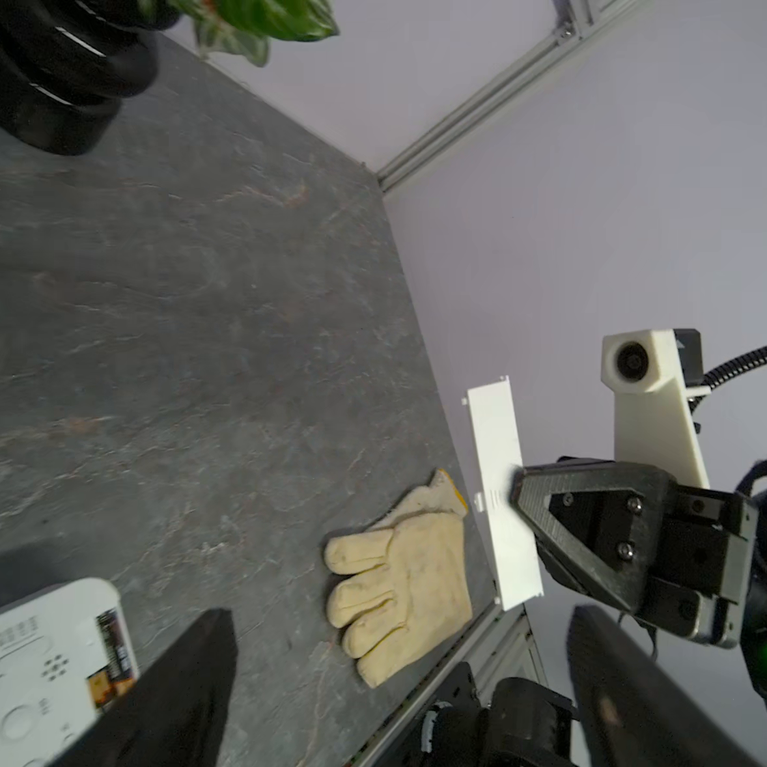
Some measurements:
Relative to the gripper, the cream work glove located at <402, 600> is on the right.
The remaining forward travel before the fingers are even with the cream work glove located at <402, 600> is ten inches.
